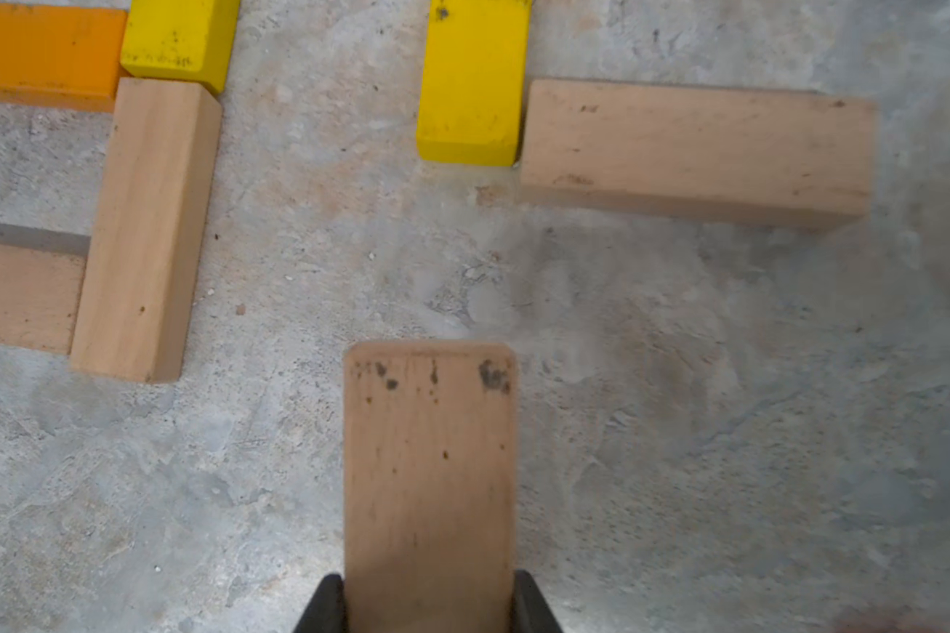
Prompt: What is the true length of the plain tan wooden bar at x=757, y=157, not its size in pixels in metres?
Response: 0.091 meters

